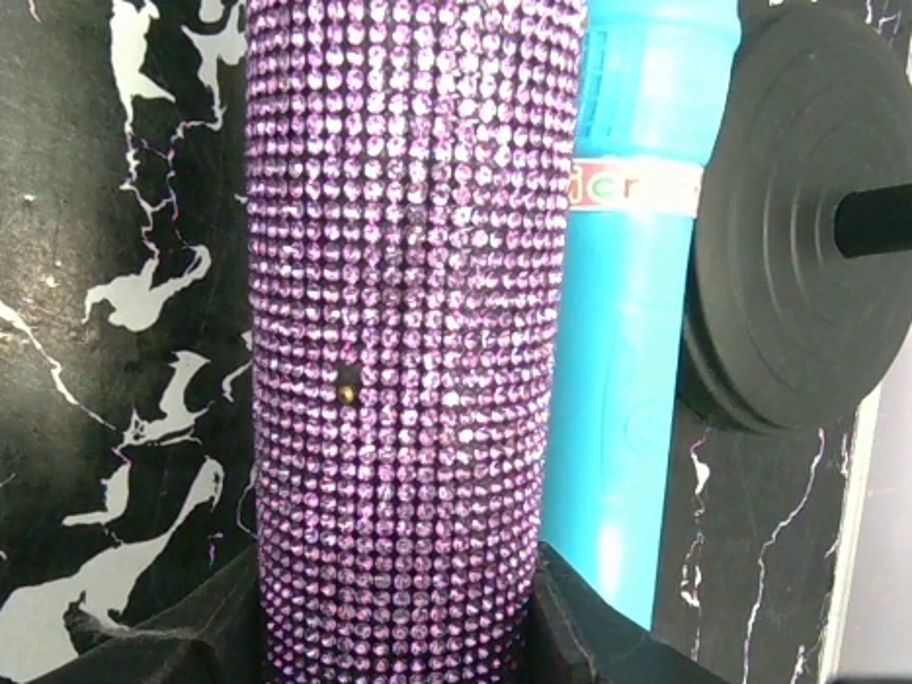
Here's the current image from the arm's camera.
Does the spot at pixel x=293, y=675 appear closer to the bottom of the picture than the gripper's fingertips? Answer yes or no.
Yes

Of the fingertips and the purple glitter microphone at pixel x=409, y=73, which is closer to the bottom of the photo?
The fingertips

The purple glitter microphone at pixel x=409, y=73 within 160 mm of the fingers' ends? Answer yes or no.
Yes

